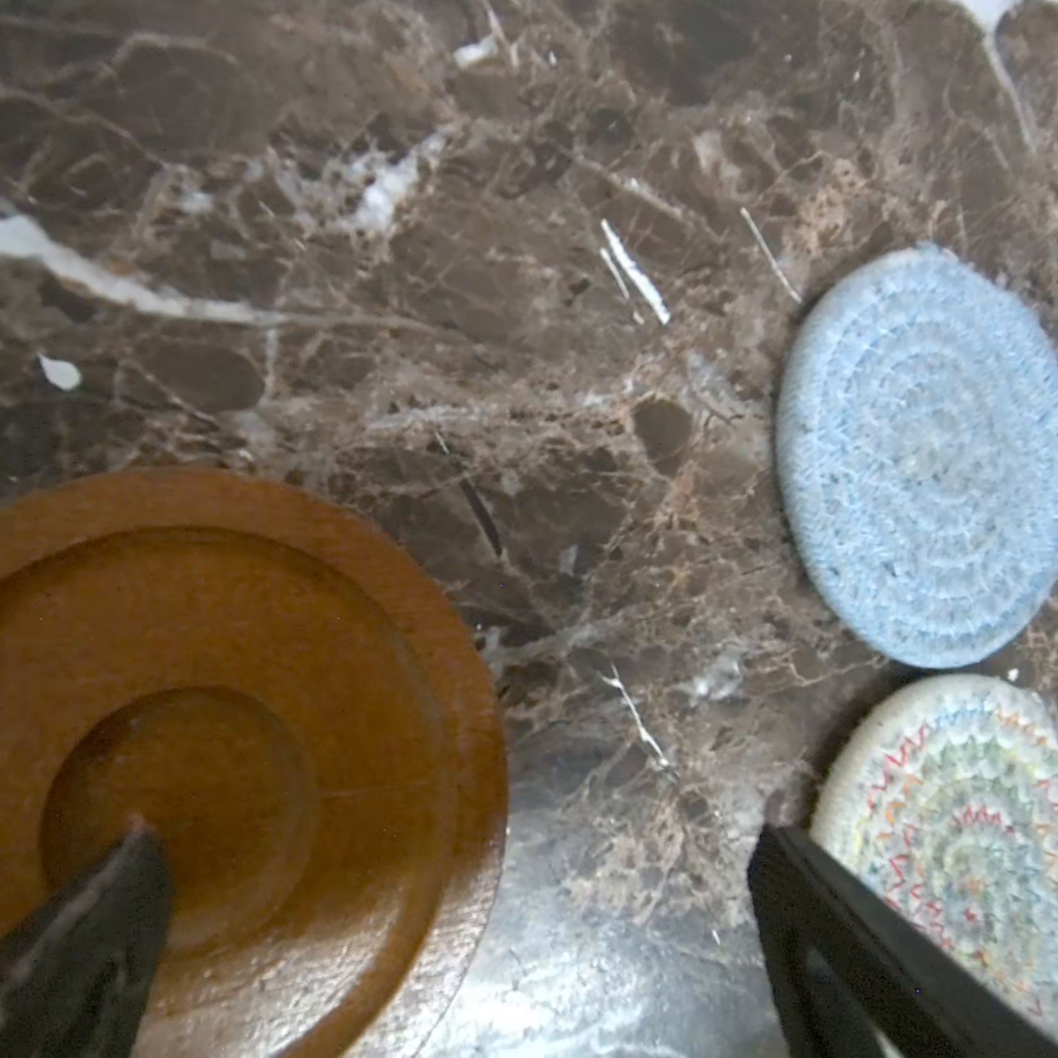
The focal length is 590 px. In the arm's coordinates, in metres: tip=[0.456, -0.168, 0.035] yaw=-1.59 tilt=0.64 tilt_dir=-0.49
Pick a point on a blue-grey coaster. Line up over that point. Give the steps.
Blue-grey coaster: at (927, 428)
Going straight down, the gripper lands at: (441, 839)
Error right in the picture ≈ 0.136 m
Error up in the picture ≈ 0.081 m
Picture right, in the arm's axes = (cos(yaw), sin(yaw)) = (cos(-1.59), sin(-1.59)) = (-0.019, -1.000)
Picture up, in the arm's axes = (-sin(yaw), cos(yaw)) = (1.000, -0.019)
Move = error right × picture right + error up × picture up = 0.136 × (-0.019, -1.000) + 0.081 × (1.000, -0.019) = (0.078, -0.138) m
New position = tip + move = (0.456, -0.168) + (0.078, -0.138) = (0.534, -0.306) m
Distance to move = √(0.078² + (-0.138)²) = 0.159 m
Lined up before the move (within 0.02 m)? 0.159 ≥ 0.02, so no
